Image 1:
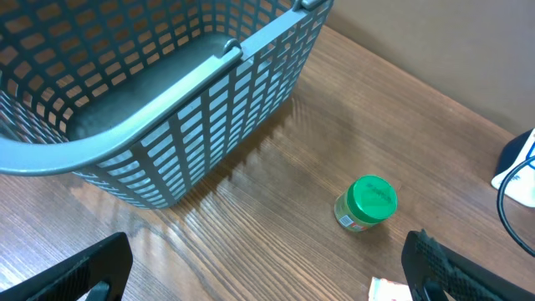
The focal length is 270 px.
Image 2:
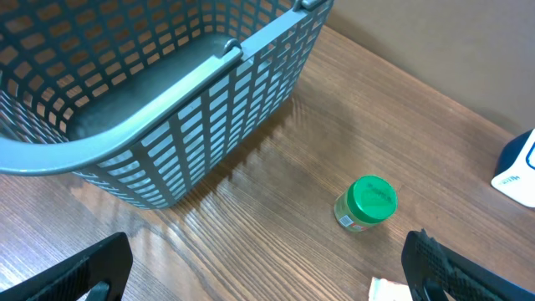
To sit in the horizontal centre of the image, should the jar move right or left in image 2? left
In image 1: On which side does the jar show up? right
